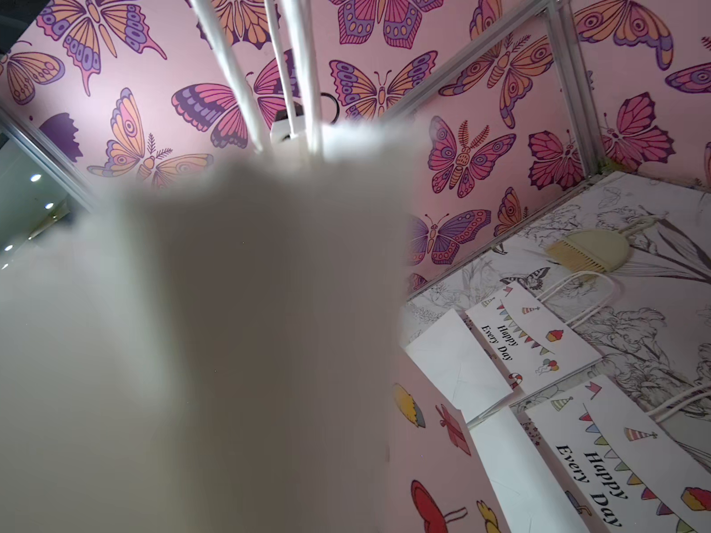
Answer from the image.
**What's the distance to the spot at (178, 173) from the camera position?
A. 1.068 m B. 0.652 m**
B.

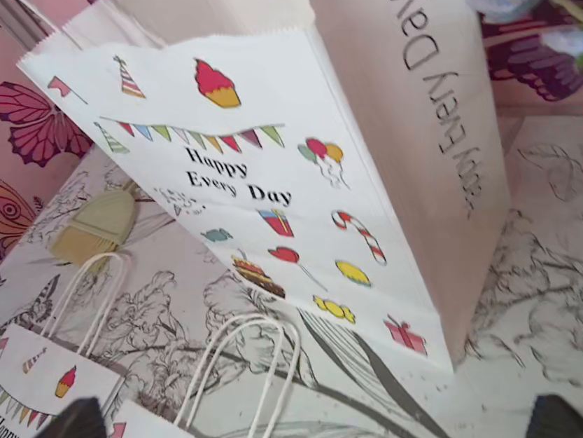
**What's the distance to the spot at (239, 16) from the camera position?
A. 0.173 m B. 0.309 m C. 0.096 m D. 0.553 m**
B.

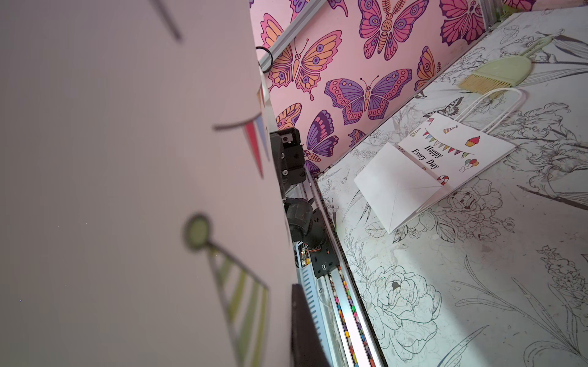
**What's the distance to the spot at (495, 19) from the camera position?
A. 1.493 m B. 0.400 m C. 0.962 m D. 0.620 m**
D.

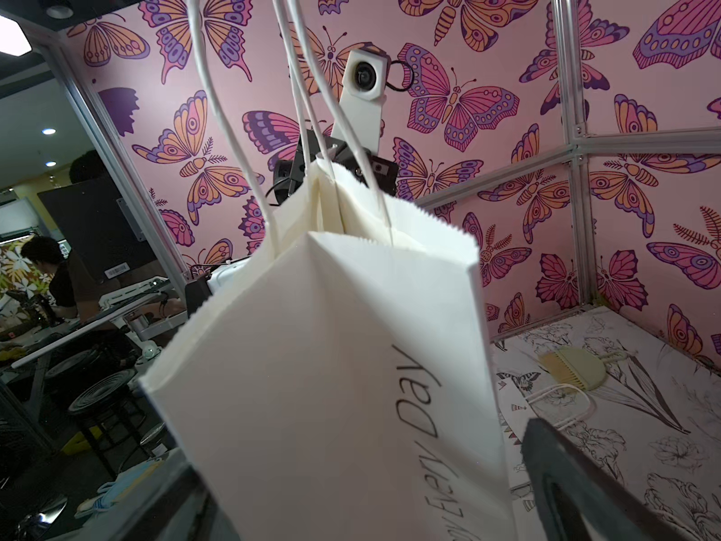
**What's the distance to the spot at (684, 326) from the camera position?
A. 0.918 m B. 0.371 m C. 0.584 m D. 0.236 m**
C.

